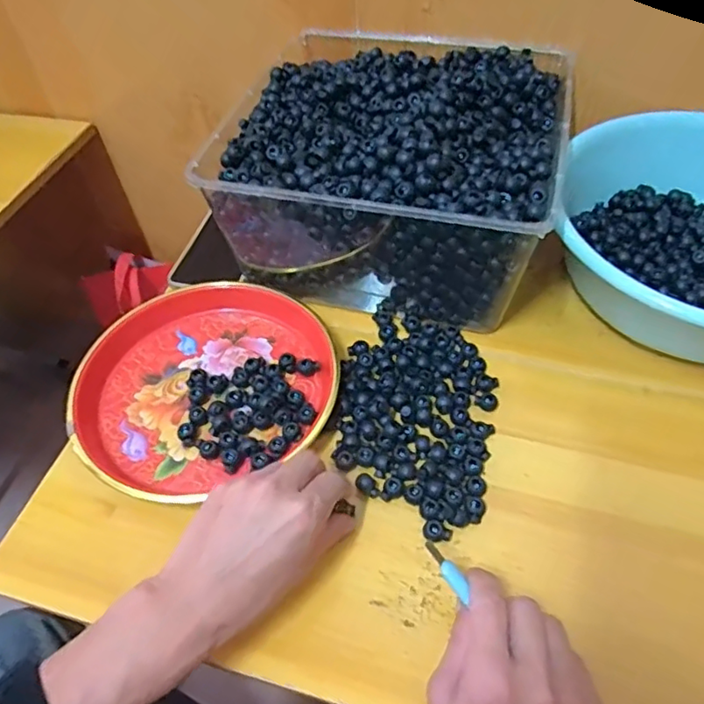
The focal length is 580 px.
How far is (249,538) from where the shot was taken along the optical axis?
342 mm

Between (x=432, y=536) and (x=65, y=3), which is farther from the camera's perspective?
(x=65, y=3)

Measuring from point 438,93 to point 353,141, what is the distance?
0.091m

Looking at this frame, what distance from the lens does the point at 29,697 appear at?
0.289 metres

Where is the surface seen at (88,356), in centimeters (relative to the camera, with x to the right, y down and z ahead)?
(-22.7, 0.4, 50.0)

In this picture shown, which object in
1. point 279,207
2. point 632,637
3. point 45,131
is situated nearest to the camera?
point 632,637

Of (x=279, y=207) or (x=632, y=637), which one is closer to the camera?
(x=632, y=637)

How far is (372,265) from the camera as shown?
1.603 feet

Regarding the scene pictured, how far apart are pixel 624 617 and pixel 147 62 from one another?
2.624 feet

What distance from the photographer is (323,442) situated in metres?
0.468

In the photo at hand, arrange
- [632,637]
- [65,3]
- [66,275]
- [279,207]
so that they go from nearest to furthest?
[632,637] → [279,207] → [65,3] → [66,275]

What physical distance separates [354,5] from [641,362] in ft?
1.448

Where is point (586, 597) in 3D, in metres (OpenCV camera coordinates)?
(0.157, 0.164, 0.386)

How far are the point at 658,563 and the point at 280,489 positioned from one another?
25.6cm

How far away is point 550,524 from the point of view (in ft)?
1.372

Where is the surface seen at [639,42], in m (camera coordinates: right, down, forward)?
(0.268, -0.289, 0.539)

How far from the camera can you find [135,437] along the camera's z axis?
1.566 feet

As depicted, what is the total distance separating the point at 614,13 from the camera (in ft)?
1.757

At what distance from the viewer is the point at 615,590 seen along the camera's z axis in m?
0.384

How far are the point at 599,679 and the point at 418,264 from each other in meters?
0.315

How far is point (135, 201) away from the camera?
3.056 ft

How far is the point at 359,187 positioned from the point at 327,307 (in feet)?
0.458

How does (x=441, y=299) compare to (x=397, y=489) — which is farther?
(x=441, y=299)
